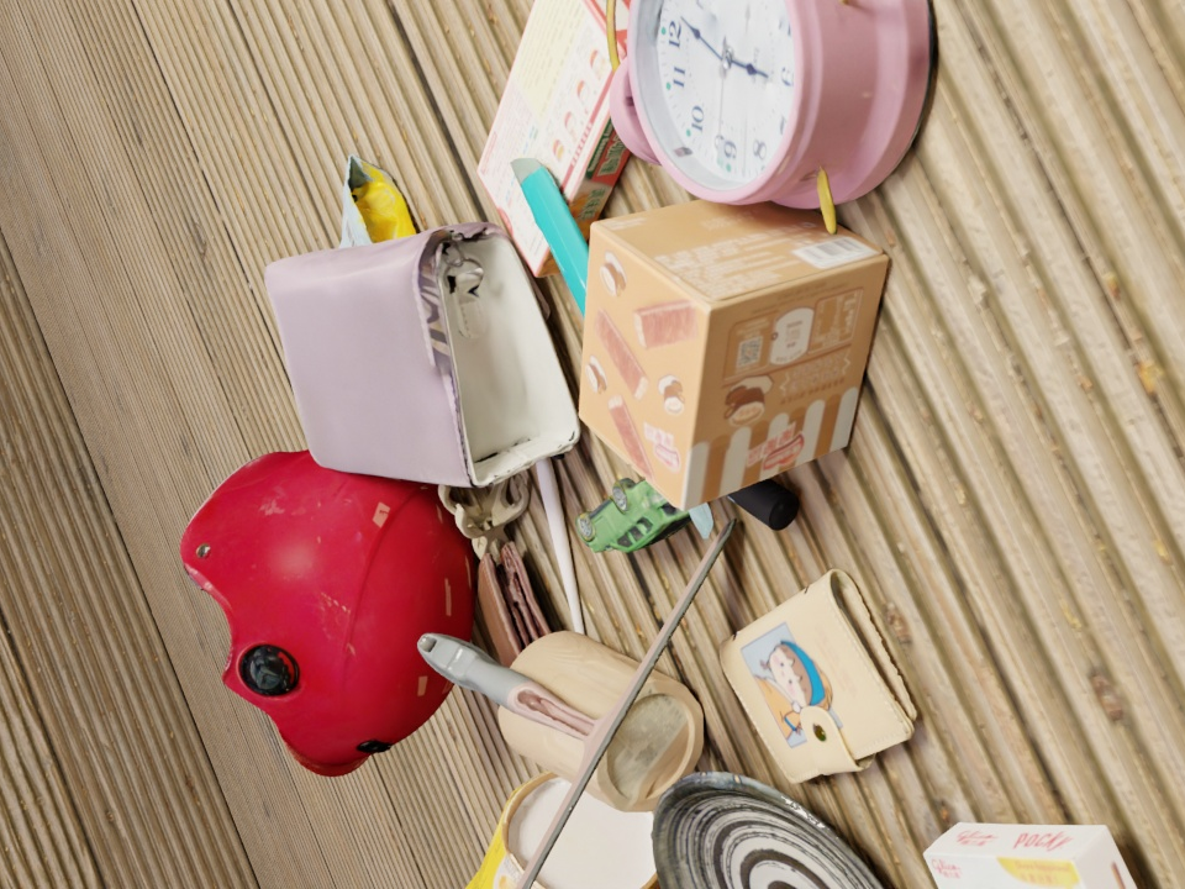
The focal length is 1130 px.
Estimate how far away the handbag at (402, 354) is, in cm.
69.4
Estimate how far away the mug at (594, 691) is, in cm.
68.9
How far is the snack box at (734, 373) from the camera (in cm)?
46.4
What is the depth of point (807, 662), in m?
0.537
